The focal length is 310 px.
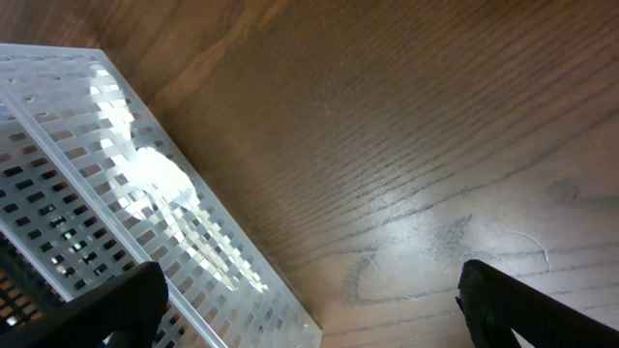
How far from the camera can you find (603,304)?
0.203m

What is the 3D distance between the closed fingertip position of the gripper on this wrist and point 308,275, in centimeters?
18.8

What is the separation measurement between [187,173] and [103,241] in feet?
0.358

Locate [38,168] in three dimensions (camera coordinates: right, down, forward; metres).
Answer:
(-0.234, -0.003, 0.271)

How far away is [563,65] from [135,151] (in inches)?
10.66

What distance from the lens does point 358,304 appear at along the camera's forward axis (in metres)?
0.269

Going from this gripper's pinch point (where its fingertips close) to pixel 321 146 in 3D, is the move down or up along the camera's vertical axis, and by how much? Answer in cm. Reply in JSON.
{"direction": "up", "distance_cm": 5.3}

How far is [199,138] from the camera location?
25.4cm

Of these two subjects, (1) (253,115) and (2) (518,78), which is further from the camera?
(1) (253,115)

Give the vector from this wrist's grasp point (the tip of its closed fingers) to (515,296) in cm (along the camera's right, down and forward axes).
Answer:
(4.7, -0.7, -2.5)

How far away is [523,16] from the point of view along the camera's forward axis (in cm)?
15.9

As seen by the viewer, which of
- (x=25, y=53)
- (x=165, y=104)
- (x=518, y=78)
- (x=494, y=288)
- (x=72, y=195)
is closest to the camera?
(x=494, y=288)

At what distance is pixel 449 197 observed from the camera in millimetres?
208

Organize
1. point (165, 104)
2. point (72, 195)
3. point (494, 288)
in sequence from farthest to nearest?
point (72, 195), point (165, 104), point (494, 288)

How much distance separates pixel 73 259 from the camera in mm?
260

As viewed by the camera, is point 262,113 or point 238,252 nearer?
point 262,113

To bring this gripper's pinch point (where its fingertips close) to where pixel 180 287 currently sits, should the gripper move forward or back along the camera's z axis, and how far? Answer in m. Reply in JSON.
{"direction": "forward", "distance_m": 0.105}

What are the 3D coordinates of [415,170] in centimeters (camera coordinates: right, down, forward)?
(7.2, -0.1, 20.9)

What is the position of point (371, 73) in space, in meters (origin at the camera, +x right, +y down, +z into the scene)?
(0.040, -0.061, 0.194)

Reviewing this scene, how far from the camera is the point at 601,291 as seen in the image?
0.656 ft

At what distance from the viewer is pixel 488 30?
0.546 ft

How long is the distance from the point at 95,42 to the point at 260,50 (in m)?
0.147

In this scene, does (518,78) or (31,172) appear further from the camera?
(31,172)

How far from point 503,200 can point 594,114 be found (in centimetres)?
6.5

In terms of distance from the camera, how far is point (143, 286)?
85 millimetres

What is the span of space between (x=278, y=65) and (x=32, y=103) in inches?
5.88

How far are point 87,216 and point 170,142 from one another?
110 mm
